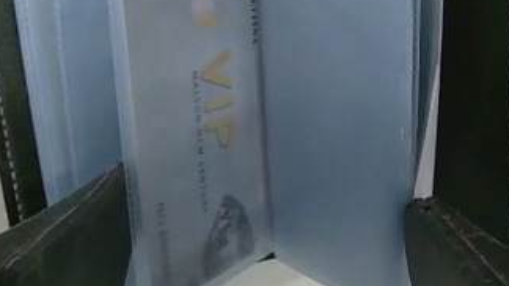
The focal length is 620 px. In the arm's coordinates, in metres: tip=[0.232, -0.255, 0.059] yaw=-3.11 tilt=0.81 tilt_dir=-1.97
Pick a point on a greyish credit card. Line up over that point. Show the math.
Greyish credit card: at (195, 162)
Going straight down, the gripper lands at: (241, 192)
Error right in the image ≈ -0.015 m
Error up in the image ≈ 0.010 m
Image right, in the arm's axes = (cos(yaw), sin(yaw)) = (cos(-3.11), sin(-3.11)) = (-1.000, -0.032)
Image up, in the arm's axes = (-sin(yaw), cos(yaw)) = (0.032, -1.000)
Move = error right × image right + error up × image up = -0.015 × (-1.000, -0.032) + 0.010 × (0.032, -1.000) = (0.015, -0.010) m
New position = tip + move = (0.232, -0.255) + (0.015, -0.010) = (0.247, -0.265) m
Length of the move = √(0.015² + (-0.010)²) = 0.018 m
Lined up before the move (within 0.02 m)? 0.018 < 0.02, so yes
